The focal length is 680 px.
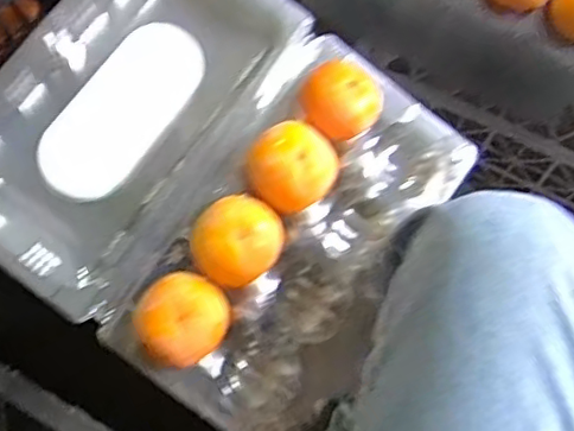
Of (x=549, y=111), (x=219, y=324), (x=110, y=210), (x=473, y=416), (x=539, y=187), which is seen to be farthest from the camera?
(x=539, y=187)

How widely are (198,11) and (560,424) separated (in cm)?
33.9

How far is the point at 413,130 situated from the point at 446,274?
0.150m

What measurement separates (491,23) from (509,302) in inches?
10.25

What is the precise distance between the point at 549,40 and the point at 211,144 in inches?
10.76

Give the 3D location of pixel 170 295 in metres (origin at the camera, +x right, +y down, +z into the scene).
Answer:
(-0.072, 0.048, 0.418)

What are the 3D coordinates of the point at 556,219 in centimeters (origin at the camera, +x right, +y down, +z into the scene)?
(15.7, 0.1, 40.6)

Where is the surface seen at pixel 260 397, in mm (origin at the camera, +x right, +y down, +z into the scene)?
(-18, 121, 466)

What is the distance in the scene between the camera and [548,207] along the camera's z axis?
0.410 meters

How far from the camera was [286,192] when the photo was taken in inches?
17.04

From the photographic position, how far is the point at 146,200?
0.471m

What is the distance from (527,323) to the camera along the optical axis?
375mm

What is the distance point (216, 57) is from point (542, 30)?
254 mm

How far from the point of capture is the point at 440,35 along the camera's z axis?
23.48 inches

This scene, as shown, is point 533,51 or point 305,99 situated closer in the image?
point 305,99

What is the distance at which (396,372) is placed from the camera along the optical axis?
392mm

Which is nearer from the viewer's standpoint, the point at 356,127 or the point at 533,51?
the point at 356,127

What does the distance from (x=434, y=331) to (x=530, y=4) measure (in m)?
0.278

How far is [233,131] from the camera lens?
473mm

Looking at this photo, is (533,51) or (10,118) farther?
(533,51)

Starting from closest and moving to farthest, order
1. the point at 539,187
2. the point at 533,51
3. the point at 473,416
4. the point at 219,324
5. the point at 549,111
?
the point at 473,416 → the point at 219,324 → the point at 533,51 → the point at 549,111 → the point at 539,187

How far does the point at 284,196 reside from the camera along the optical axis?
0.434m

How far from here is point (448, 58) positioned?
0.625 meters
